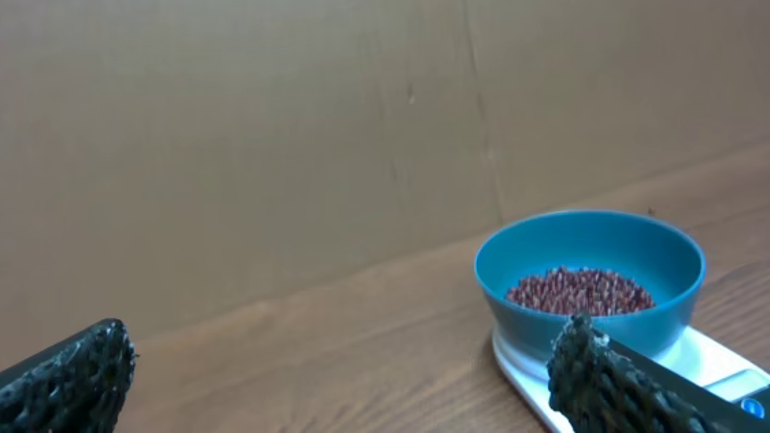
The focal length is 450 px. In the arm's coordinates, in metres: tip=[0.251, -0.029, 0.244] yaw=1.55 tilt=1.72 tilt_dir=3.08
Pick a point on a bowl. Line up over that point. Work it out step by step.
Bowl: pixel (589, 281)
Going straight down, the gripper lands: below the picture
Error right in the picture ≈ 0.182 m
Error up in the picture ≈ 0.284 m
Picture right, in the arm's axes = (cos(yaw), sin(yaw)) = (cos(1.55), sin(1.55)) = (0.021, 1.000)
Picture up, in the arm's axes = (-sin(yaw), cos(yaw)) = (-1.000, 0.021)
Move = error right × picture right + error up × picture up = 0.182 × (0.021, 1.000) + 0.284 × (-1.000, 0.021) = (-0.280, 0.188) m
New position = tip + move = (0.251, -0.029) + (-0.280, 0.188) = (-0.029, 0.159) m
Distance to move = √((-0.280)² + 0.188²) = 0.337 m
Lined up to begin with (within 0.02 m)? 0.337 ≥ 0.02, so no
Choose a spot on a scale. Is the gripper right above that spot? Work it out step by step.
Scale: pixel (719, 378)
Going straight down, the gripper lands: below the picture
Error right in the picture ≈ 0.221 m
Error up in the picture ≈ 0.182 m
Picture right, in the arm's axes = (cos(yaw), sin(yaw)) = (cos(1.55), sin(1.55)) = (0.021, 1.000)
Picture up, in the arm's axes = (-sin(yaw), cos(yaw)) = (-1.000, 0.021)
Move = error right × picture right + error up × picture up = 0.221 × (0.021, 1.000) + 0.182 × (-1.000, 0.021) = (-0.177, 0.225) m
New position = tip + move = (0.251, -0.029) + (-0.177, 0.225) = (0.074, 0.196) m
Distance to move = √((-0.177)² + 0.225²) = 0.286 m
Lined up (within 0.02 m)? 0.286 ≥ 0.02, so no
